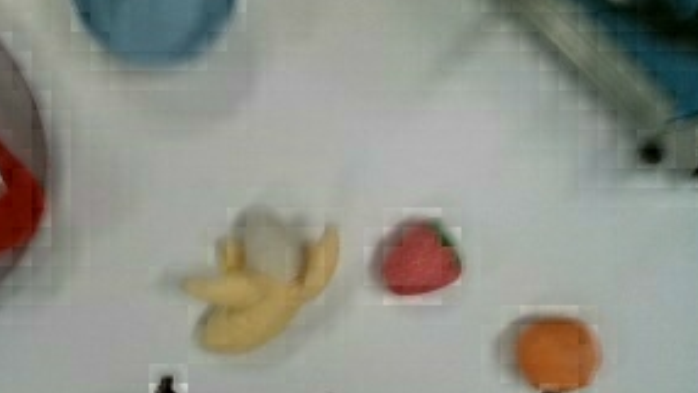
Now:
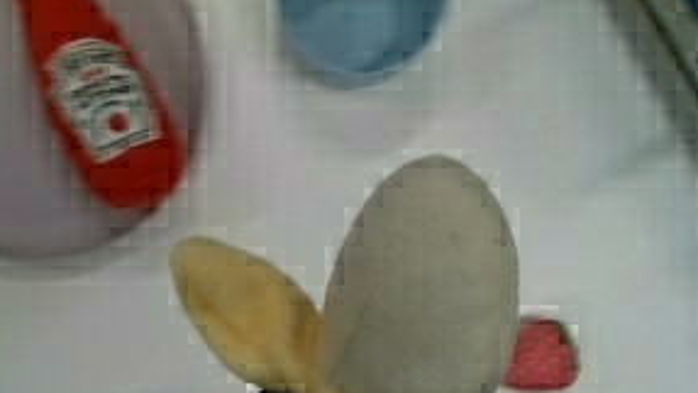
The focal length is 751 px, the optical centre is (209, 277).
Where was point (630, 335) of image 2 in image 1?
out of view
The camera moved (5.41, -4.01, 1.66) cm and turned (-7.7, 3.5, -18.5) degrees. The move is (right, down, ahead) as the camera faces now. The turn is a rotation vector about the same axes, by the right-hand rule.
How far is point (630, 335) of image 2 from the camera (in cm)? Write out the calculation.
Same point in image 1: out of view, so can't triangulate
Depth by eye ≈ 53.3 cm
